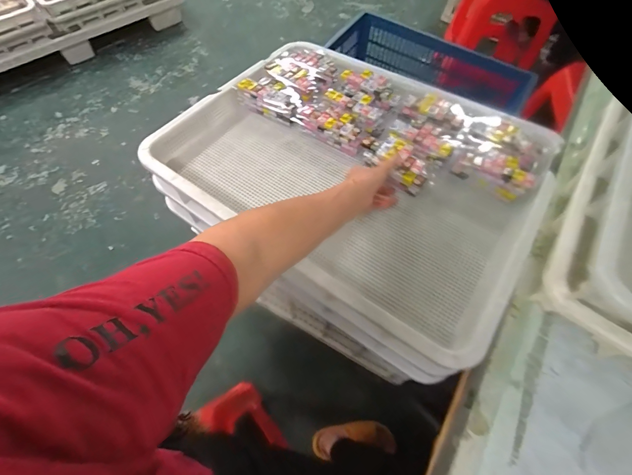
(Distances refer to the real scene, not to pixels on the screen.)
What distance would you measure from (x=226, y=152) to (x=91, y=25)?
1.683m

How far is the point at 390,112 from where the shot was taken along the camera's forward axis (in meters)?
0.675

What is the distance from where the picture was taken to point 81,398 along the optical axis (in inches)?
5.60

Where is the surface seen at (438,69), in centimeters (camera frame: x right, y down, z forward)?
(50.7, -69.4, 132.2)

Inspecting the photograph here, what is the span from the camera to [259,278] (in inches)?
11.68

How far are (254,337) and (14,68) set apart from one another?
1.811 metres

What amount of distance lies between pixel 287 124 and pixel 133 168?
106.6 centimetres

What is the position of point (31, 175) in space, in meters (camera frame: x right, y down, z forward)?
(-1.270, -0.276, 1.424)

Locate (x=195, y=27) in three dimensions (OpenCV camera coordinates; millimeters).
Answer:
(-694, -1209, 1838)

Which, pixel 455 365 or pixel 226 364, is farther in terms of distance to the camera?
pixel 226 364

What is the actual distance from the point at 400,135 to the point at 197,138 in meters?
0.396

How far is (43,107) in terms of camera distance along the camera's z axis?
1584 mm

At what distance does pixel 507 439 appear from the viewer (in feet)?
1.230

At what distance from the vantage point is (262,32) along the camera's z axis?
6.312ft

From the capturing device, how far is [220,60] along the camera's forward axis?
6.307 ft

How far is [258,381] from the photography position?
1045 millimetres

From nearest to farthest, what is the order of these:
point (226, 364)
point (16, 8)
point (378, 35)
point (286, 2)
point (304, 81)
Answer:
point (304, 81)
point (226, 364)
point (378, 35)
point (16, 8)
point (286, 2)

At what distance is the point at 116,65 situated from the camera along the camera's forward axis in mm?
1750

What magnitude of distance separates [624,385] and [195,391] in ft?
3.266

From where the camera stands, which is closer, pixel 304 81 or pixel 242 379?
pixel 304 81

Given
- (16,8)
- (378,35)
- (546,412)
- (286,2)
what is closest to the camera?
(546,412)

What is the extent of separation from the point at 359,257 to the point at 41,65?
2.078 m

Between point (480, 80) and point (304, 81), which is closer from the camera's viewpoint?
point (304, 81)
